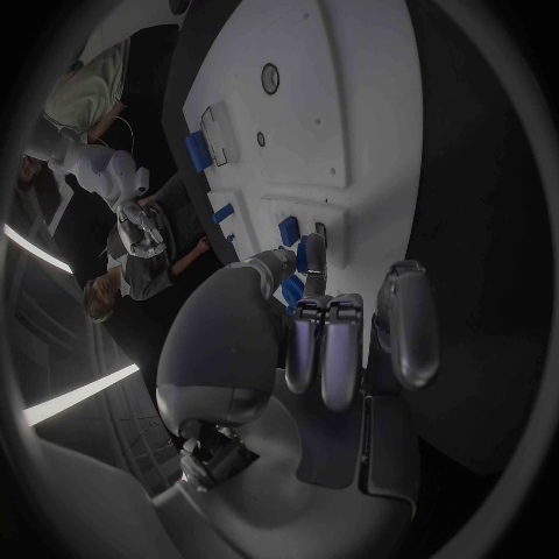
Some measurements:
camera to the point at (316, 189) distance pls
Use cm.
13.4
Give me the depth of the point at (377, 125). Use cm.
6.8
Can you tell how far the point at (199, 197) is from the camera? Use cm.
45.7
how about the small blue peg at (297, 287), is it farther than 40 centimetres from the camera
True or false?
false
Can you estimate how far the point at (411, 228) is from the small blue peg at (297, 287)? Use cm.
17.0
